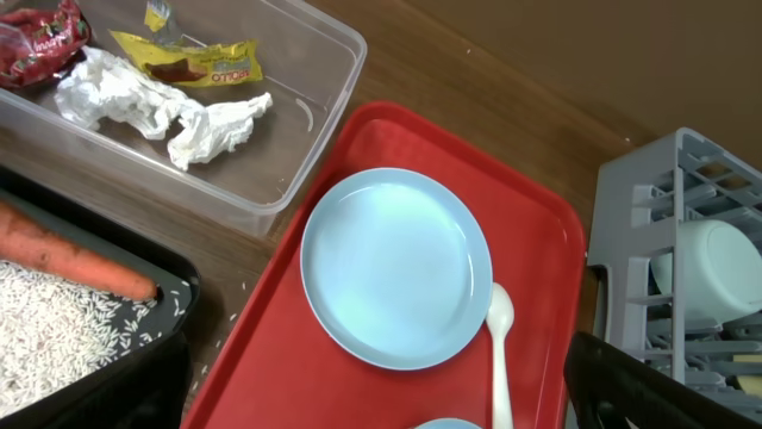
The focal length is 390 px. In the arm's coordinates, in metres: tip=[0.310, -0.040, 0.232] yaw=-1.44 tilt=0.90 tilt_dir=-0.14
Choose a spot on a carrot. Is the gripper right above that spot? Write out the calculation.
Carrot: at (32, 246)
Going straight down, the gripper lands at: (280, 368)
Gap right in the picture: about -0.176 m
Gap up in the picture: about 0.073 m
Picture right, in the arm's axes = (cos(yaw), sin(yaw)) = (cos(-1.44), sin(-1.44)) = (0.130, -0.991)
Picture up, in the arm's axes = (-sin(yaw), cos(yaw)) = (0.991, 0.130)
Move = gap right * picture right + gap up * picture up = -0.176 * (0.130, -0.991) + 0.073 * (0.991, 0.130) = (0.049, 0.184) m
New position = tip + move = (0.310, -0.040) + (0.049, 0.184) = (0.359, 0.144) m
Length of the move = sqrt(0.049^2 + 0.184^2) = 0.190 m
Lined up (within 0.02 m)? 0.190 >= 0.02, so no
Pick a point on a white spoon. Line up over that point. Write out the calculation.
White spoon: at (501, 305)
Going straight down, the gripper lands at: (280, 368)
Gap right in the picture: about 0.205 m
Gap up in the picture: about 0.061 m
Picture right, in the arm's axes = (cos(yaw), sin(yaw)) = (cos(-1.44), sin(-1.44)) = (0.130, -0.991)
Picture up, in the arm's axes = (-sin(yaw), cos(yaw)) = (0.991, 0.130)
Move = gap right * picture right + gap up * picture up = 0.205 * (0.130, -0.991) + 0.061 * (0.991, 0.130) = (0.087, -0.195) m
New position = tip + move = (0.310, -0.040) + (0.087, -0.195) = (0.397, -0.235) m
Length of the move = sqrt(0.087^2 + (-0.195)^2) = 0.214 m
Lined up before moving (within 0.02 m)? 0.214 >= 0.02, so no
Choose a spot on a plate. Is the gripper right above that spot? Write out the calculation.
Plate: at (398, 263)
Going straight down, the gripper lands at: (280, 368)
Gap right in the picture: about 0.099 m
Gap up in the picture: about 0.095 m
Picture right, in the arm's axes = (cos(yaw), sin(yaw)) = (cos(-1.44), sin(-1.44)) = (0.130, -0.991)
Picture up, in the arm's axes = (-sin(yaw), cos(yaw)) = (0.991, 0.130)
Move = gap right * picture right + gap up * picture up = 0.099 * (0.130, -0.991) + 0.095 * (0.991, 0.130) = (0.107, -0.086) m
New position = tip + move = (0.310, -0.040) + (0.107, -0.086) = (0.417, -0.126) m
Length of the move = sqrt(0.107^2 + (-0.086)^2) = 0.137 m
Lined up (within 0.02 m)? 0.137 >= 0.02, so no
